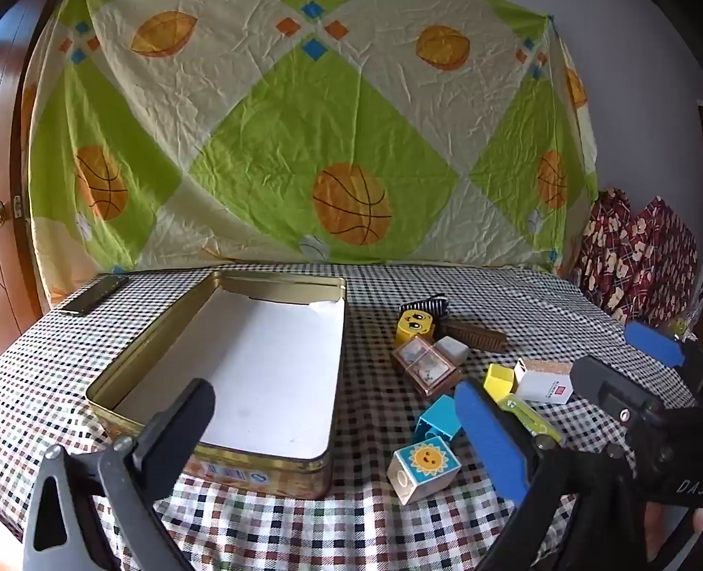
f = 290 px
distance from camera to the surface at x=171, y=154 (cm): 41.9
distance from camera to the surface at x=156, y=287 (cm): 43.6
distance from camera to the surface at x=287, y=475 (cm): 14.0
